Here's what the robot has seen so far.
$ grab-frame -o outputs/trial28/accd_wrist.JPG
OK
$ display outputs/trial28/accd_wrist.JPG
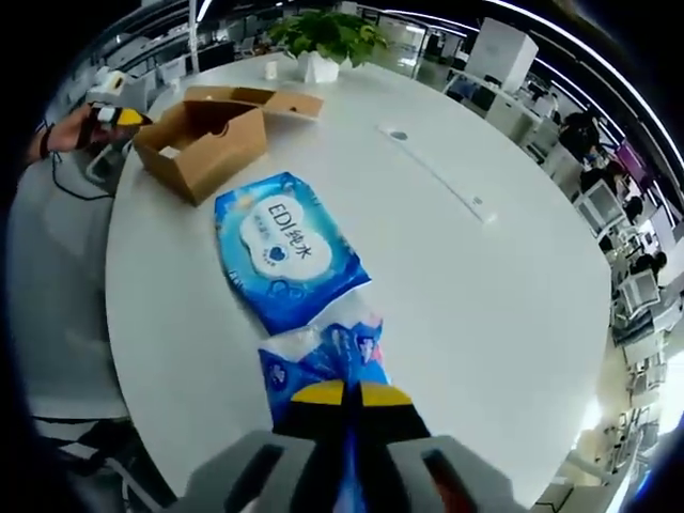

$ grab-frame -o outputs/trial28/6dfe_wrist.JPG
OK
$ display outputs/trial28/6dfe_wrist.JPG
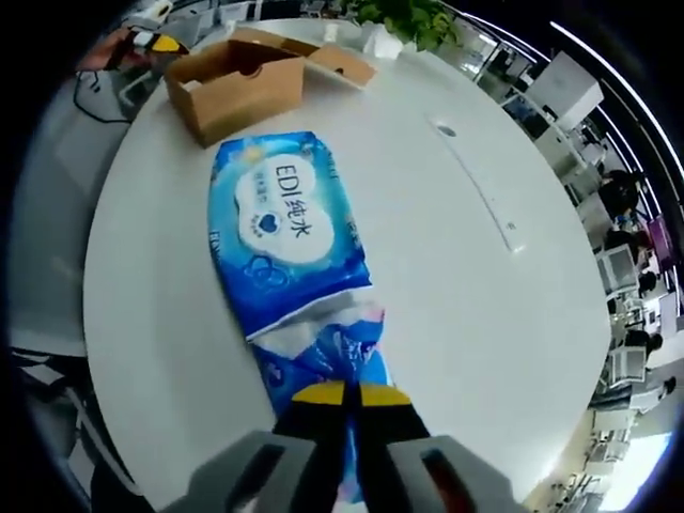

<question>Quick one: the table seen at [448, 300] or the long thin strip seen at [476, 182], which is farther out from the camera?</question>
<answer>long thin strip</answer>
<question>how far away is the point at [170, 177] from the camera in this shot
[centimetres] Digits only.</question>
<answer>19</answer>
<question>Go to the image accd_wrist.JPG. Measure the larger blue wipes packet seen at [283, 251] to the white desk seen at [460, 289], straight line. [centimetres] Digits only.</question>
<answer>20</answer>
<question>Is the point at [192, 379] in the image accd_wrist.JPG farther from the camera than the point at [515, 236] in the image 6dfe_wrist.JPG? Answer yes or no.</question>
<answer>no</answer>
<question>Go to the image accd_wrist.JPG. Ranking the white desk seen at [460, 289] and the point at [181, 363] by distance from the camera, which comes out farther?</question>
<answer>white desk seen at [460, 289]</answer>
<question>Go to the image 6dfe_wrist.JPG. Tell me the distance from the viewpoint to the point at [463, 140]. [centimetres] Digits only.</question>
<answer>34</answer>
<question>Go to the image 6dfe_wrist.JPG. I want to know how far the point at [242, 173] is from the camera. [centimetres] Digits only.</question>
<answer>16</answer>
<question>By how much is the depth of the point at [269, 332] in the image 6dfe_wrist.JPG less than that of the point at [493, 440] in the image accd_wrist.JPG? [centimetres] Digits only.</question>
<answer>3</answer>
